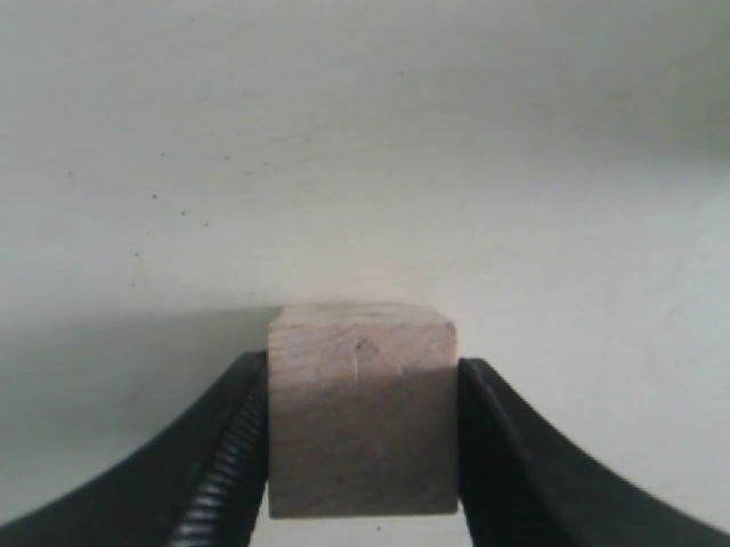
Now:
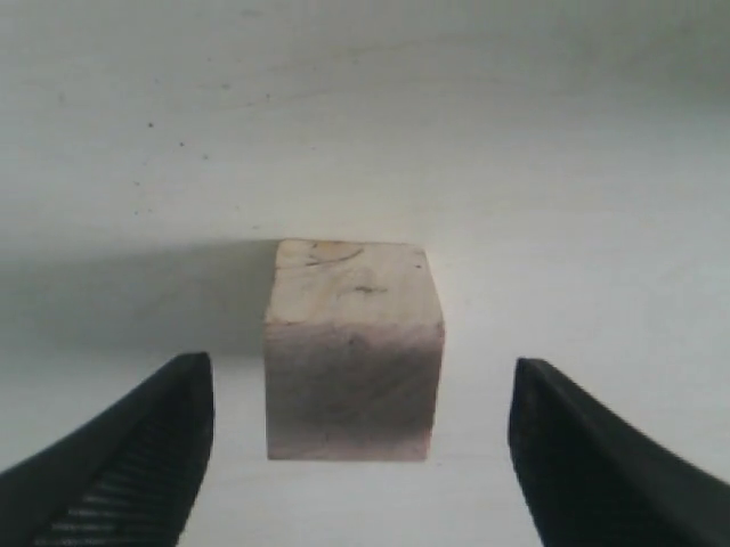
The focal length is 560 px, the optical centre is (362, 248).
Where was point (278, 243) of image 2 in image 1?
[277, 308]
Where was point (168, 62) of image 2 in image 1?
[175, 138]
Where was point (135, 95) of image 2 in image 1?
[143, 168]
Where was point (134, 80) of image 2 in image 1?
[143, 155]
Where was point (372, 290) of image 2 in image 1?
[379, 314]
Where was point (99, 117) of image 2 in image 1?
[108, 191]
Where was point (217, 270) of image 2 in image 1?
[212, 343]
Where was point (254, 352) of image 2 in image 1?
hidden
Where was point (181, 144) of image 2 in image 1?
[183, 211]
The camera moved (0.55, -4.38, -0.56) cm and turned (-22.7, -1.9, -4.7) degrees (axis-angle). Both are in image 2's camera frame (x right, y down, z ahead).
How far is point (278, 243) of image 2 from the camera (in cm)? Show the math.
In image 1: (277, 308)
Lens distortion: small
Without the rotation = (277, 308) rotated by (22.7, 1.9, 4.7) degrees = (298, 75)
Parallax in y = 75 - 243 = -168 px
Pixels from centre = 75 - 248 = -173 px
Depth = (focal length * move down - pixels from centre * move ahead) / parallax = (560 * (-4.38) - (-173) * (-0.56)) / (-168) = (-2452.8 - 96.88) / (-168) = -2549.68 / (-168) = 15.2 cm
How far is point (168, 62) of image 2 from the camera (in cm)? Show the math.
In image 1: (175, 138)
Lens distortion: small
Without the rotation = (175, 138) rotated by (22.7, 1.9, 4.7) degrees = (184, -142)
Parallax in y = -142 - 62 = -204 px
Pixels from centre = -142 - 248 = -390 px
Depth = (focal length * move down - pixels from centre * move ahead) / parallax = (560 * (-4.38) - (-390) * (-0.56)) / (-204) = (-2452.8 - 218.4) / (-204) = -2671.2 / (-204) = 13.1 cm
